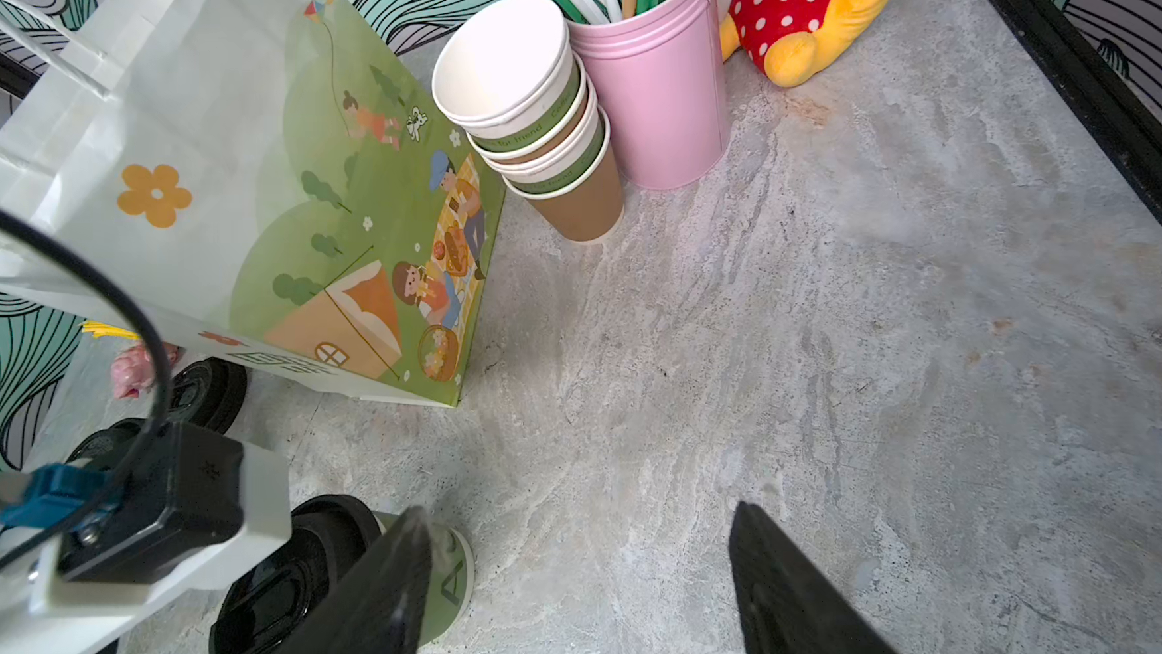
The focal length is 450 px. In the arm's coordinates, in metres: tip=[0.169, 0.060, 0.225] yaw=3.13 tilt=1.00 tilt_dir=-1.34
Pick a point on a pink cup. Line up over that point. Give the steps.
Pink cup: pixel (650, 57)
Spot straight below the gripper: (697, 527)
Gap right in the picture: about 0.018 m (measured parallel to the ground, though from here the point appears left of the landing spot)
Gap up in the picture: about 0.241 m
Picture right, in the arm's axes = (cos(yaw), sin(yaw)) = (cos(3.13), sin(3.13)) = (-1.000, 0.012)
Picture up, in the arm's axes = (-sin(yaw), cos(yaw)) = (-0.012, -1.000)
Move = gap right * picture right + gap up * picture up = 0.018 * (-1.000, 0.012) + 0.241 * (-0.012, -1.000) = (-0.021, -0.241) m
Goal = tip + move = (0.169, 0.060) + (-0.021, -0.241) = (0.148, -0.181) m
Distance to move = sqrt((-0.021)^2 + (-0.241)^2) = 0.242 m
Lined up already (within 0.02 m)? 0.242 >= 0.02, so no
